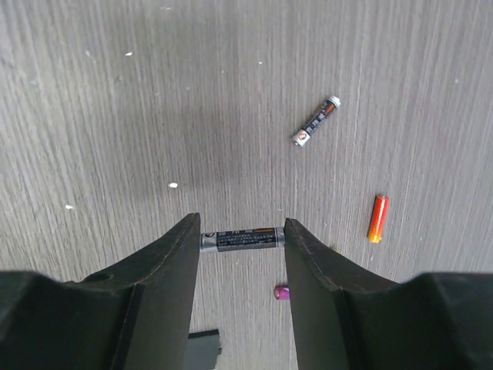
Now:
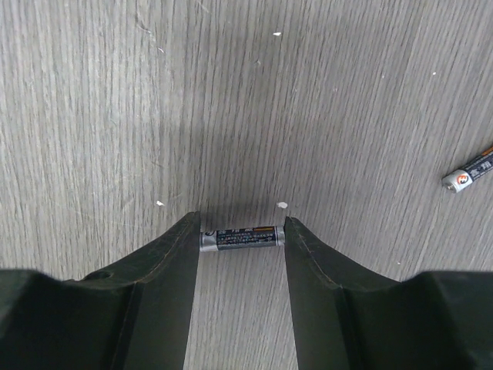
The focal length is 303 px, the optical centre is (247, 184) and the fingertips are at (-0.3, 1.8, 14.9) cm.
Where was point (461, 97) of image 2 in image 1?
[285, 77]
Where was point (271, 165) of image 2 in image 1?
[155, 155]
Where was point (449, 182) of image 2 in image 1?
[295, 140]
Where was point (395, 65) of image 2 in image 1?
[229, 62]
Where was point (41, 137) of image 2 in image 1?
out of view
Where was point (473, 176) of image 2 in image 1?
[309, 132]
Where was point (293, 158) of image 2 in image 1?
[171, 146]
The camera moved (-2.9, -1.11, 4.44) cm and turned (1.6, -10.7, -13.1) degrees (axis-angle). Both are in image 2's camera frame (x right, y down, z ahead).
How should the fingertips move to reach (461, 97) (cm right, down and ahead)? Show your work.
Match in image 1: (285, 77)
Lens distortion: small
Without the rotation = (285, 77) rotated by (-1.6, 10.7, 13.1) degrees = (367, 100)
Parallax in x = 367 − 461 = -94 px
Pixels from centre = 367 − 247 = 120 px
Depth = (focal length × move right − pixels from centre × move ahead) ÷ parallax = (303 × (-2.9) − 120 × 4.44) ÷ (-94) = (-878.7 − 532.8) ÷ (-94) = -1411.5 ÷ (-94) = 15.0 cm
Right of the camera = (x − centre x) × depth ÷ focal length = (461 − 247) × 15.0 ÷ 303 = 10.6 cm
Down from the camera = (y − centre y) × depth ÷ focal length = (97 − 184) × 15.0 ÷ 303 = -4.3 cm
From the fingertips = (right, down, depth) − fingertips = (10.6, -4.3, 15.0) − (-0.3, 1.8, 14.9) = (10.9, -6.1, 0.1) cm
Between the fingers? no
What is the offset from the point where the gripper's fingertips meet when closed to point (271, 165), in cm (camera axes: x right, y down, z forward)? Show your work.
Match in image 1: (155, 155)
Lens distortion: small
Without the rotation = (155, 155) rotated by (-1.6, 10.7, 13.1) degrees = (221, 151)
Parallax in x = 221 − 271 = -50 px
Pixels from centre = 221 − 247 = -26 px
Depth = (focal length × move right − pixels from centre × move ahead) ÷ parallax = (303 × (-2.9) − (-26) × 4.44) ÷ (-50) = (-878.7 − (-115.44)) ÷ (-50) = -763.26 ÷ (-50) = 15.3 cm
Right of the camera = (x − centre x) × depth ÷ focal length = (271 − 247) × 15.3 ÷ 303 = 1.2 cm
Down from the camera = (y − centre y) × depth ÷ focal length = (165 − 184) × 15.3 ÷ 303 = -1.0 cm
From the fingertips = (right, down, depth) − fingertips = (1.2, -1.0, 15.3) − (-0.3, 1.8, 14.9) = (1.5, -2.8, 0.4) cm
Between the fingers? no
